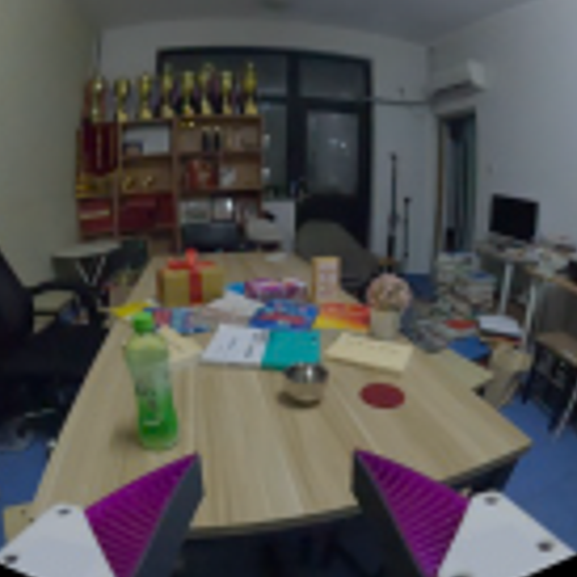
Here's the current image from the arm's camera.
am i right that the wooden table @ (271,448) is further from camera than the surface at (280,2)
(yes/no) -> No
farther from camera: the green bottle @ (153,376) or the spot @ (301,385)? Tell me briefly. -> The spot @ (301,385) is further away.
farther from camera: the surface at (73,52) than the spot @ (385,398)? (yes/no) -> Yes
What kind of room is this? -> A cluttered office
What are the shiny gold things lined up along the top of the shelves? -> They are trophies.
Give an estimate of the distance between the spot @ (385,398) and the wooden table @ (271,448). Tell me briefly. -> I'd say 0.26 metres.
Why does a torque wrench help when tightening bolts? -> It lets you tighten a bolt to a set amount of turning force, so it is neither too loose nor too tight.
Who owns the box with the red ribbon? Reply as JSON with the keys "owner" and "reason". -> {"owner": null, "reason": "The photo can't show who owns the box."}
